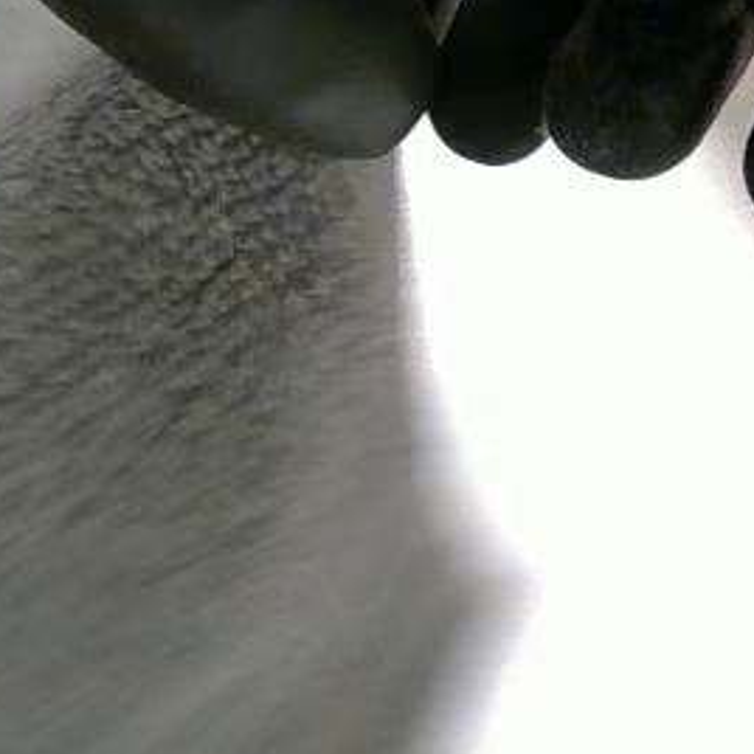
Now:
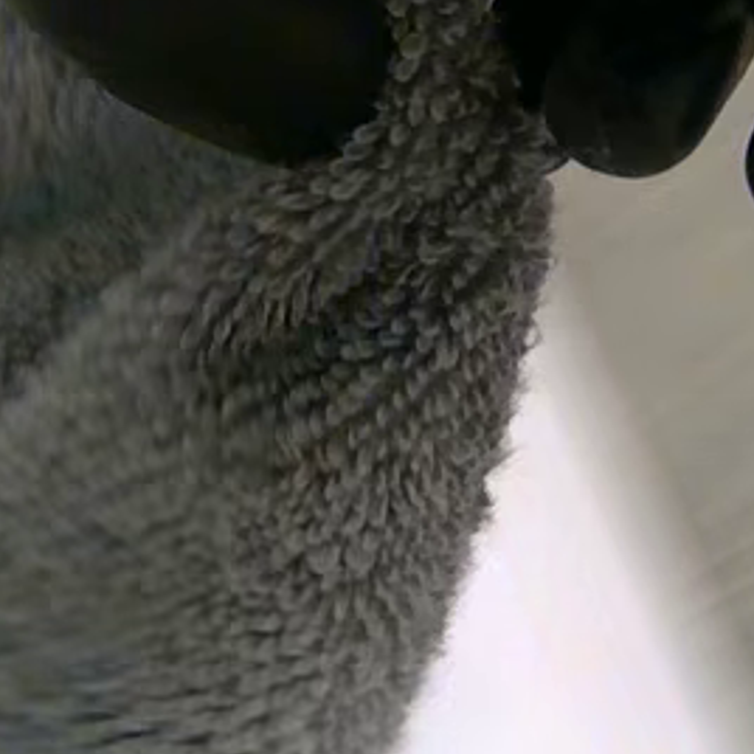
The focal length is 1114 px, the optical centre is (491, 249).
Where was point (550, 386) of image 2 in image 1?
out of view
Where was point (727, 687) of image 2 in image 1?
out of view
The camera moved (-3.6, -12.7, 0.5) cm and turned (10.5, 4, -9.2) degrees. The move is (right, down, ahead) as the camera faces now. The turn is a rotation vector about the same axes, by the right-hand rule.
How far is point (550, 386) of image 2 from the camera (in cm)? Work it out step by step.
In image 1: out of view, so can't triangulate
Depth ≈ 69.9 cm
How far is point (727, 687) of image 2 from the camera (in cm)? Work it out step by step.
In image 1: out of view, so can't triangulate
Depth ≈ 62.8 cm
